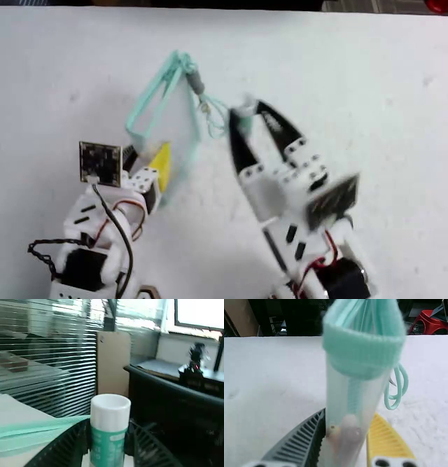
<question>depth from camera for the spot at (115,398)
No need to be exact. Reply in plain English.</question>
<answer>The camera is separated from the spot at (115,398) by 13cm.</answer>
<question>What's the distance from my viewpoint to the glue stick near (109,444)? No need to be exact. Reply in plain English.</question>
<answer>The glue stick near (109,444) lies at roughly 12cm from the camera.</answer>
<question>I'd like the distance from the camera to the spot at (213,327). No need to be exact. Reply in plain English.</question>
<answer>The distance between the lens and the spot at (213,327) is 180cm.</answer>
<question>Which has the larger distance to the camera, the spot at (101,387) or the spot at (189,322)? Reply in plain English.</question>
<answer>Of the pair the spot at (101,387) and the spot at (189,322), the one farther out is the spot at (189,322).</answer>
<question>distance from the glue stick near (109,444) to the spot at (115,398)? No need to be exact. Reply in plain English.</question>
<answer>The estimated distance from the spot at (115,398) to the glue stick near (109,444) is 3cm.</answer>
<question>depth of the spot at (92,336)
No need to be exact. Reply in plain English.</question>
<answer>The image puts the spot at (92,336) at a depth of 114cm.</answer>
